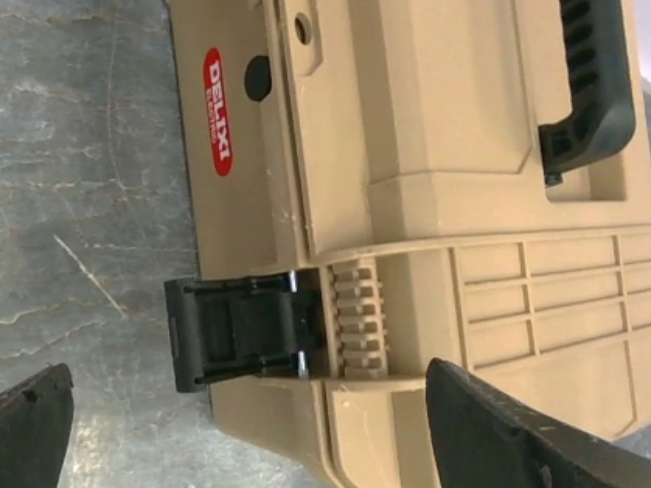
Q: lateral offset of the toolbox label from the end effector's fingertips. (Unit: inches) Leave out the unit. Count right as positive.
-0.8
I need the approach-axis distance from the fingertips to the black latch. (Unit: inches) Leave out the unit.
4.1
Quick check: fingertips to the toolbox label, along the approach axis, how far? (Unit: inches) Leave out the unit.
9.8
